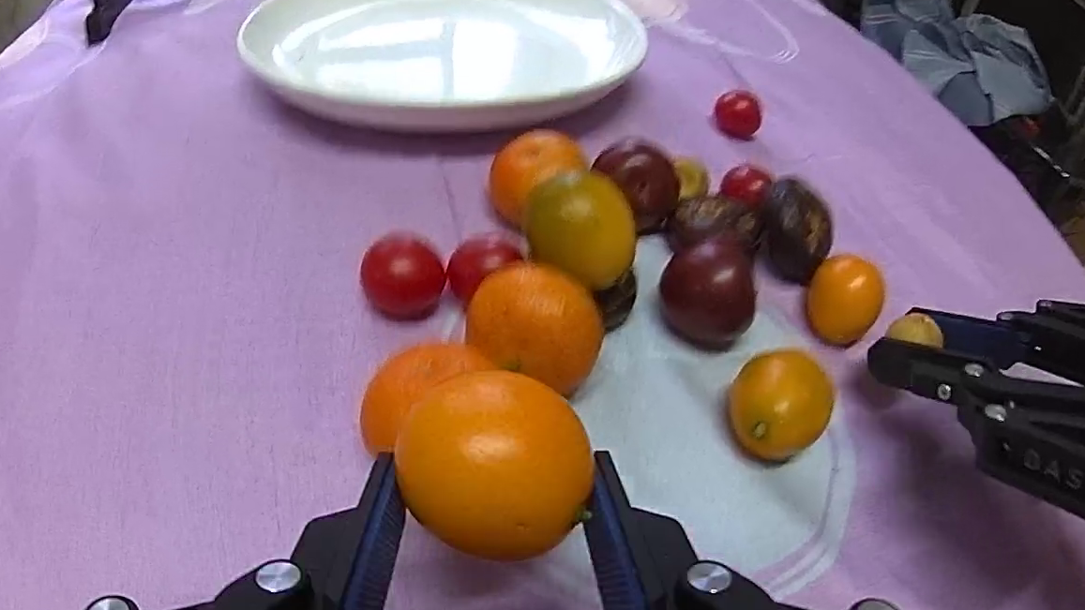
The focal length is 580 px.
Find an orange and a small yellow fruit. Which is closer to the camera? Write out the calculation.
Orange: pixel (491, 453), depth: about 9.7 cm
Small yellow fruit: pixel (913, 325), depth: about 17.7 cm
Depths: 9.7 < 17.7
Answer: orange
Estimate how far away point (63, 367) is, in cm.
18.4
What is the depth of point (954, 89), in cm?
73.8
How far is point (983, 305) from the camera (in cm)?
24.6
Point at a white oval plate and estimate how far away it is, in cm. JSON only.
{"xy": [450, 46], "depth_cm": 34.8}
